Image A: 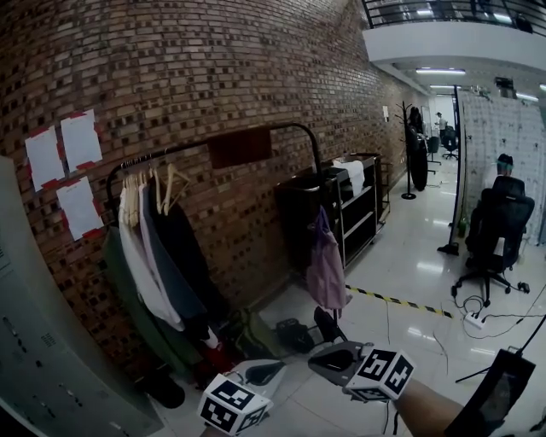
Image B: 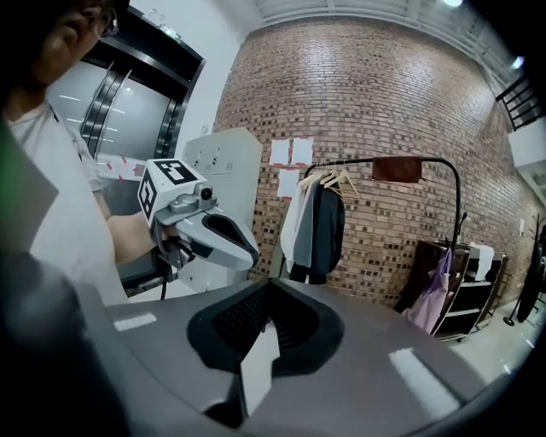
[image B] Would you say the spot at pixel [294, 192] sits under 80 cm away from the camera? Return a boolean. false
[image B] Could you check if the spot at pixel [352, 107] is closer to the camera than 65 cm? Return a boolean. false
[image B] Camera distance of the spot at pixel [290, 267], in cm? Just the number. 84.2
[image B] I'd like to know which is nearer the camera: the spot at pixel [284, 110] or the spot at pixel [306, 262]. spot at pixel [306, 262]
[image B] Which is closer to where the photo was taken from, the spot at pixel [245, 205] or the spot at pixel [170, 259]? spot at pixel [170, 259]
